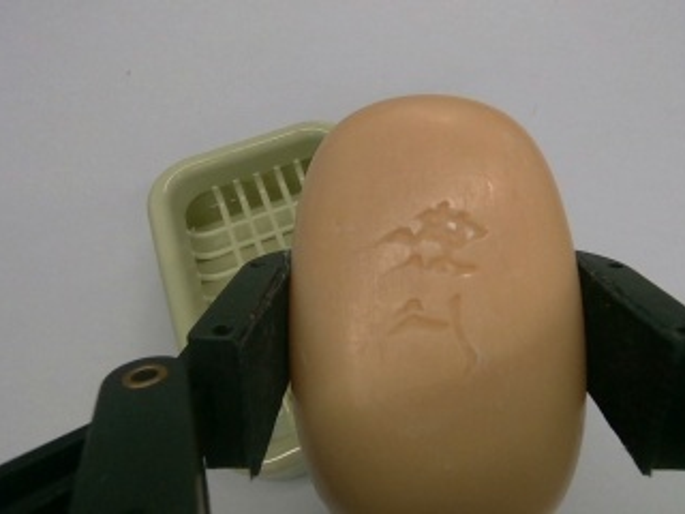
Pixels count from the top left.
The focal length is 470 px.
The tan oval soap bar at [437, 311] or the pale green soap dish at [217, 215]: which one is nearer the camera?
the tan oval soap bar

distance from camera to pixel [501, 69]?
24.1 cm

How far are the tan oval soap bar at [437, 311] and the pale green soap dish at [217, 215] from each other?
14.1 cm

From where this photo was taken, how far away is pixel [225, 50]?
25.8 cm

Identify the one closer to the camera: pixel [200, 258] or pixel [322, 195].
pixel [322, 195]

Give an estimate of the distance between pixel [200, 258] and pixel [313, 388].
12.0 cm

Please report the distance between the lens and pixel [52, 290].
20.3 cm

